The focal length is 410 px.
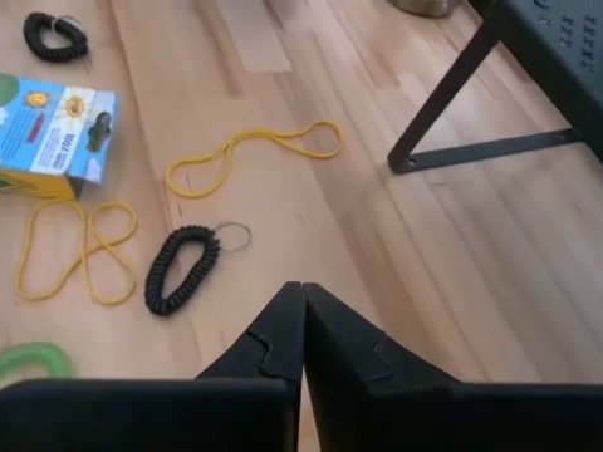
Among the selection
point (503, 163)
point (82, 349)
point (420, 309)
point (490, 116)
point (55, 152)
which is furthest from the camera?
point (490, 116)

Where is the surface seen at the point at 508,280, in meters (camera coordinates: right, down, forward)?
(0.145, 0.039, 0.297)

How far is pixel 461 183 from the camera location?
1.094ft

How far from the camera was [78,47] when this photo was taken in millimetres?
297

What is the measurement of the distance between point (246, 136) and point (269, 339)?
251 mm

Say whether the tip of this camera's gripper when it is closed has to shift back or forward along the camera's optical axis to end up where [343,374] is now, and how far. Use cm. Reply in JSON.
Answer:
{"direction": "back", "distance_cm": 4.2}

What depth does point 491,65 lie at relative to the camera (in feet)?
1.41

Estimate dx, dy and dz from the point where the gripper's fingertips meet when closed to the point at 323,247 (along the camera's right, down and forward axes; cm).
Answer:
(1.2, -0.4, 16.3)

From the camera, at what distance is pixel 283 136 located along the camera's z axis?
31.3 cm

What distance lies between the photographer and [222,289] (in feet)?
0.79

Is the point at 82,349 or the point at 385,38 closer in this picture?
the point at 82,349

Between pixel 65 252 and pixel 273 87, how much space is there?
20.5cm

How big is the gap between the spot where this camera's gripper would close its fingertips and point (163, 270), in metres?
0.15

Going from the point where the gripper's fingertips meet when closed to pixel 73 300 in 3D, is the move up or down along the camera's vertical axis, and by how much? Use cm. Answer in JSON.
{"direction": "down", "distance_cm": 2.3}

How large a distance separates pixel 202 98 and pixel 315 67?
4.34 inches

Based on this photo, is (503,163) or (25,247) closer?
(25,247)

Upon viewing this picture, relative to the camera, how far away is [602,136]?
0.18 meters

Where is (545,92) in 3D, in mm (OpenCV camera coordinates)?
(113, -62, 198)

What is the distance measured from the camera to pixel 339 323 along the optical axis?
8.0 cm

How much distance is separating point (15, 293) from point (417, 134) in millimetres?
266

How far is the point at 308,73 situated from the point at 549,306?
0.26 meters

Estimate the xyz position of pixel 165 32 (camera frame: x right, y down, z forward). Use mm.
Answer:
(-117, -166, 340)

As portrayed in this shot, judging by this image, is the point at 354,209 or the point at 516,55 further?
the point at 354,209

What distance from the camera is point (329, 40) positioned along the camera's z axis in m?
0.39

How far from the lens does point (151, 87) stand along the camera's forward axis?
1.001ft

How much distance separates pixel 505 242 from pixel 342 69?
0.20 meters

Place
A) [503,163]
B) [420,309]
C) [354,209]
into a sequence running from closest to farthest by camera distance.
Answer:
1. [420,309]
2. [354,209]
3. [503,163]
